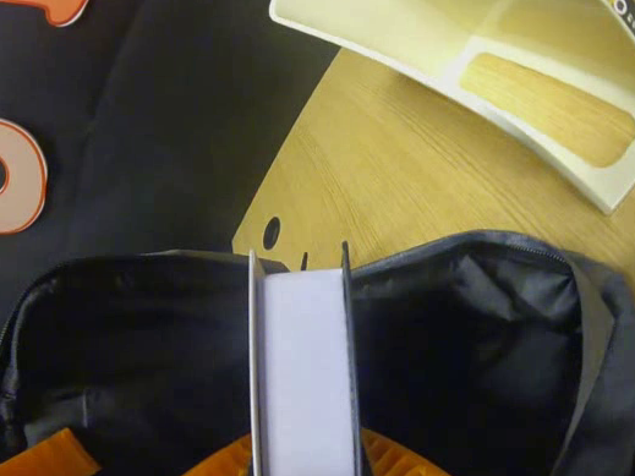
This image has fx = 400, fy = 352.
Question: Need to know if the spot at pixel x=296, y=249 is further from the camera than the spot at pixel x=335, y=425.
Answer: Yes.

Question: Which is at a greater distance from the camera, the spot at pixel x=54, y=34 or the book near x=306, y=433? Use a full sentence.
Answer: From the camera's viewpoint, the farther of the spot at pixel x=54, y=34 and the book near x=306, y=433 is the spot at pixel x=54, y=34.

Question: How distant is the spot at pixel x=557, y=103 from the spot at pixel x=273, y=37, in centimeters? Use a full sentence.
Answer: The straight-line distance between the spot at pixel x=273, y=37 and the spot at pixel x=557, y=103 is 43.1 cm.

